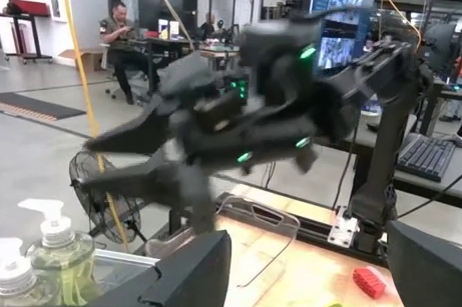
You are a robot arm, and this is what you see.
Q: What advance is still needed to bring the fingertips level with the white pump located at (57, 232)? [millimeters] Digits only.
A: 187
Q: Does the end effector need a leftward or rightward shift to align with the white pump located at (57, 232)?
A: left
Q: State the gripper-frame displacement from the fingertips to the bottle located at (22, 289). [millimeters] Digits only. Positive means left and up and forward.
A: 226, -128, 127
